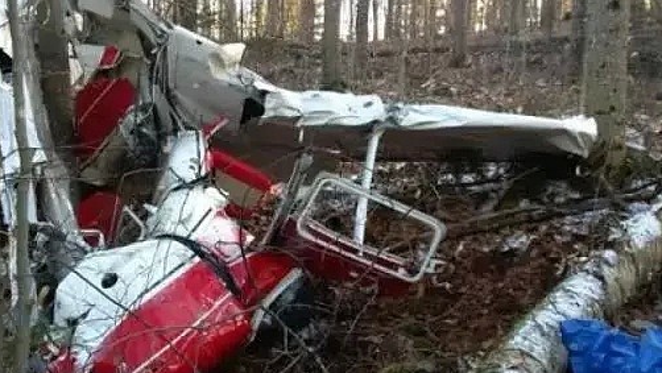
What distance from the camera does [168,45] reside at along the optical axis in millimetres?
7031

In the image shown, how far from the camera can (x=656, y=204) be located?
656 centimetres

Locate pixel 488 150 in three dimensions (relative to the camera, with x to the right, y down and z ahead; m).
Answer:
(1.42, -0.32, 7.79)

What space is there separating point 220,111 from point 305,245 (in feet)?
6.02

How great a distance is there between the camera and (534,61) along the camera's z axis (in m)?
20.1

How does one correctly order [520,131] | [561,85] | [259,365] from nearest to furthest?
[259,365] < [520,131] < [561,85]

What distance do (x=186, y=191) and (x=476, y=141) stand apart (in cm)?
263

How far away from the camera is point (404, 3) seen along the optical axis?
28.8 m

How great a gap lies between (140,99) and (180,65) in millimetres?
489

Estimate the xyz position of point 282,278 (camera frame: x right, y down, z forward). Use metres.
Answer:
(-0.32, 0.62, 5.76)

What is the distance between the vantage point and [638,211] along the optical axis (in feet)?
21.7

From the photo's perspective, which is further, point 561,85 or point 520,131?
point 561,85

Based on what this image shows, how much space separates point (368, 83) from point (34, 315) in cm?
1369

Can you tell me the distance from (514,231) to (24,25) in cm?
466

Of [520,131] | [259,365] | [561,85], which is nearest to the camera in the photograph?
[259,365]

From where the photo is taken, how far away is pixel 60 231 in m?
5.72

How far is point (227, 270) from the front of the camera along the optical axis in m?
5.30

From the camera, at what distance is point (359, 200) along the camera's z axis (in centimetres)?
600

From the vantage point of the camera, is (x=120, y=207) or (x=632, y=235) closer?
(x=632, y=235)

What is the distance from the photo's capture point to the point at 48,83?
7.04 m

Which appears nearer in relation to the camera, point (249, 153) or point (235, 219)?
point (235, 219)

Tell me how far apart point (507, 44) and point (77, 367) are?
59.6 ft

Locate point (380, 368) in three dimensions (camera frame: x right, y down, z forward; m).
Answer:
(0.29, 1.07, 5.05)
